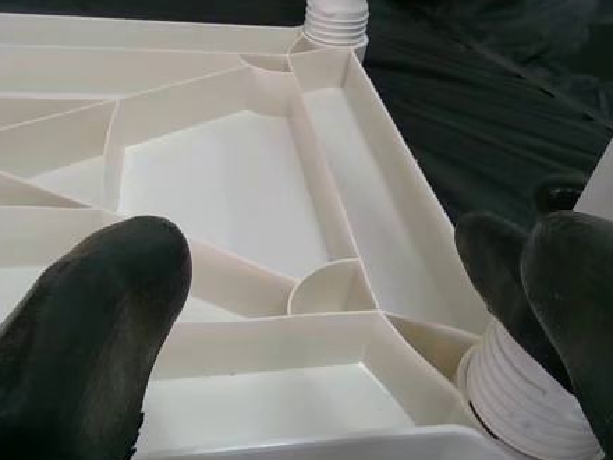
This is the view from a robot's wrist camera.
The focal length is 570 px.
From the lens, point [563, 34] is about 0.54 metres away.
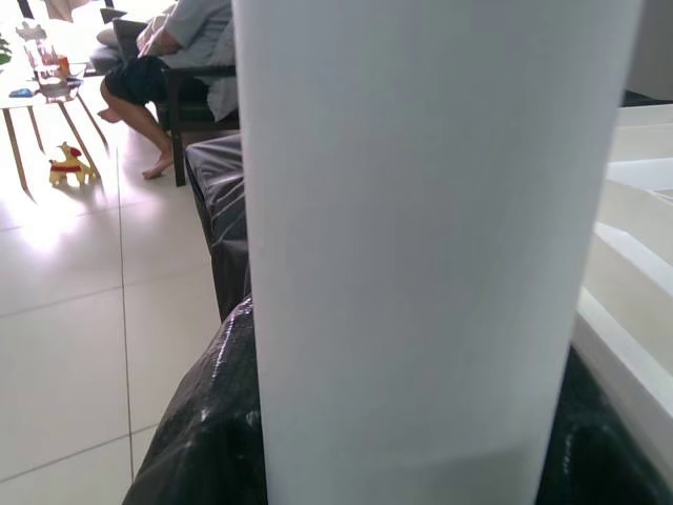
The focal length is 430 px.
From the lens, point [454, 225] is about 0.05 metres away.
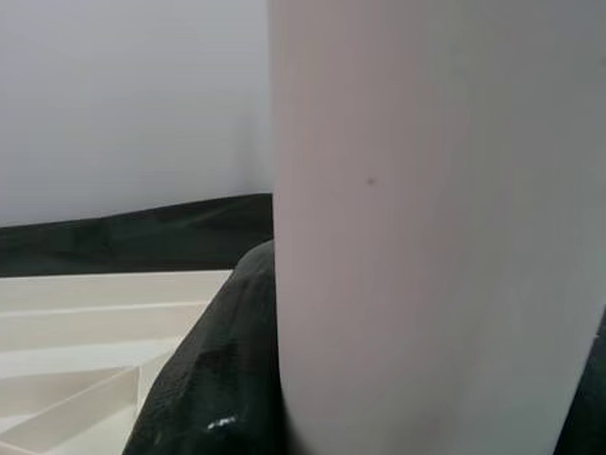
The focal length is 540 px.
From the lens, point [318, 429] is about 0.06 metres away.
